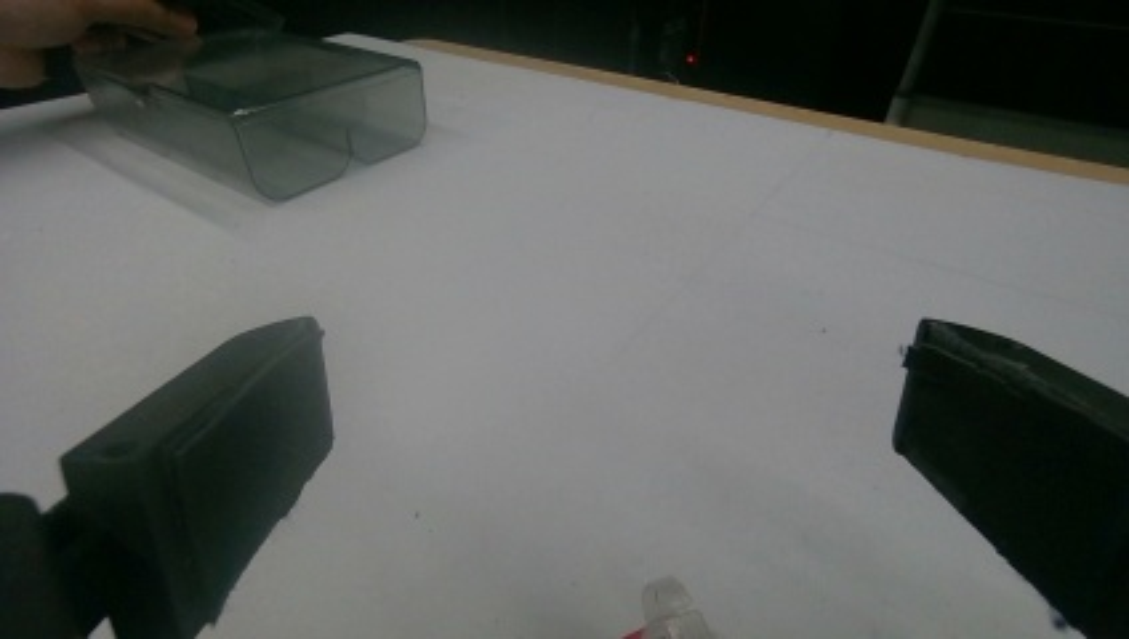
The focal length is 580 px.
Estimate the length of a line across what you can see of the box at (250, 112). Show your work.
Real size ≈ 21.6 cm
Opposite edges: (85, 85), (418, 140)
Apparent size = √((418 - 85)² + (140 - 85)²) = 338 px
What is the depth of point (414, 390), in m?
0.195
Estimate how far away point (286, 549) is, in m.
0.147
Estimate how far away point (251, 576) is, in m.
0.142
